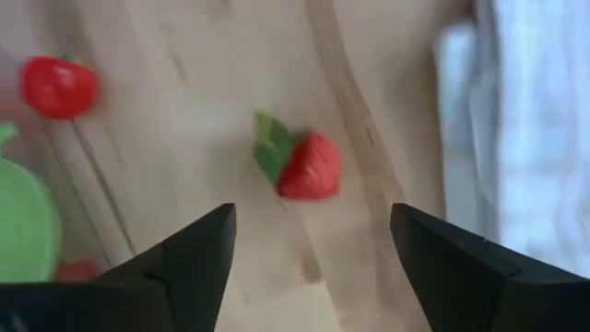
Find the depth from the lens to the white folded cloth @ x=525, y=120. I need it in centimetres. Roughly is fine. 12 centimetres
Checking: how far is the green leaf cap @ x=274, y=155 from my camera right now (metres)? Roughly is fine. 0.14 metres
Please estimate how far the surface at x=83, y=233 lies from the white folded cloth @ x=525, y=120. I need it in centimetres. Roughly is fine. 21 centimetres
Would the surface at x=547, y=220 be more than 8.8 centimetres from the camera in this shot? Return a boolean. True
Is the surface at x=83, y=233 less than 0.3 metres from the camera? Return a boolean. True
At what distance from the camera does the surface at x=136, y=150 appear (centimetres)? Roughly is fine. 14 centimetres
